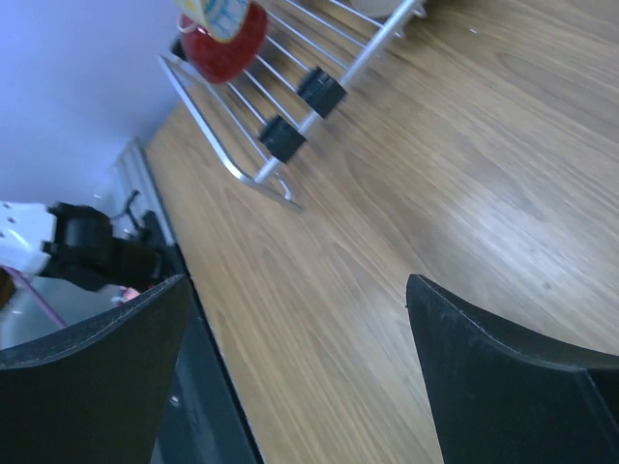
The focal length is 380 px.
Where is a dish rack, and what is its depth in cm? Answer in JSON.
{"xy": [282, 134], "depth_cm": 33.2}
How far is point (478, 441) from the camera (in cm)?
8.5
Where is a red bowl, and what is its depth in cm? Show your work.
Location: (218, 60)
Edge pixels: (185, 52), (264, 36)
Apparent size = √((264 - 185)² + (52 - 36)²) = 81 px
True size ≈ 9.9 cm
Distance from the camera = focal length × true size / apparent size = 380 × 9.9 / 81 = 46.4 cm
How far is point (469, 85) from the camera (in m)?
0.326
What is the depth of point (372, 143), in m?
0.371
